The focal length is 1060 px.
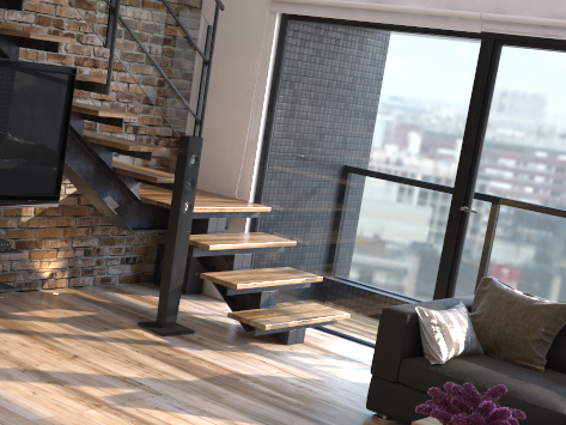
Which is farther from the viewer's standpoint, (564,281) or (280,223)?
(280,223)

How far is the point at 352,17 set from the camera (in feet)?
22.7

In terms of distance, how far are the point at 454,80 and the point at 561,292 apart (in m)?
1.44

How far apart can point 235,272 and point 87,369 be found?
1.56 metres

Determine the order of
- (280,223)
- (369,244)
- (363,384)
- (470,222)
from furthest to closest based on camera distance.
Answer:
(280,223) → (369,244) → (470,222) → (363,384)

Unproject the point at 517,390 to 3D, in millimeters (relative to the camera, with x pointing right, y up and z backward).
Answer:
(1095, -834, -4965)

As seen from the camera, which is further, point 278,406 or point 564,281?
point 564,281

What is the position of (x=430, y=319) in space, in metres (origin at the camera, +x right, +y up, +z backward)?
(0.73, -0.53, -5.29)

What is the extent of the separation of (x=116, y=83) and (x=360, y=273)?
2093 mm

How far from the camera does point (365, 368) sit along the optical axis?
6361mm

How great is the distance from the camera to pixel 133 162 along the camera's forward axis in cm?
750

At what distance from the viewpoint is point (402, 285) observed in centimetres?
679

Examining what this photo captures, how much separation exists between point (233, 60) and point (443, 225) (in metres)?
2.00

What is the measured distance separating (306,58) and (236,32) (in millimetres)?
611

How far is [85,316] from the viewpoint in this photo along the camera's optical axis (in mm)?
6548

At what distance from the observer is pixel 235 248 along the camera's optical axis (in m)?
6.73

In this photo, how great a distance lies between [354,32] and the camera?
7.01 meters

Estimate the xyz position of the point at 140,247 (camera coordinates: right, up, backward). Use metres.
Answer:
(-1.04, -0.25, -7.72)

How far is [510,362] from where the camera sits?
5.48 m

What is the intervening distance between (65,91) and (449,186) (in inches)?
94.7

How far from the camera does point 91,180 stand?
6609mm

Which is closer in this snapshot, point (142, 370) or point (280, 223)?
point (142, 370)

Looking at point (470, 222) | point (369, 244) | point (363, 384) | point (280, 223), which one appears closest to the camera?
point (363, 384)
